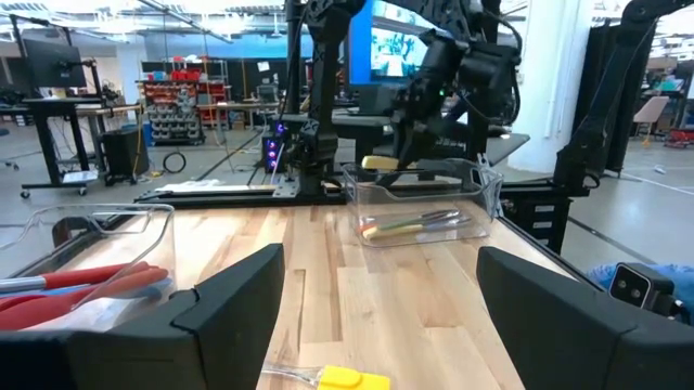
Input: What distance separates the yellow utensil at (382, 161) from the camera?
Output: 1.9 ft
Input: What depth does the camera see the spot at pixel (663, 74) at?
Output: 13.3 ft
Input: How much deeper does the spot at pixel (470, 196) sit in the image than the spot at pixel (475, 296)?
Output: 0.5 ft
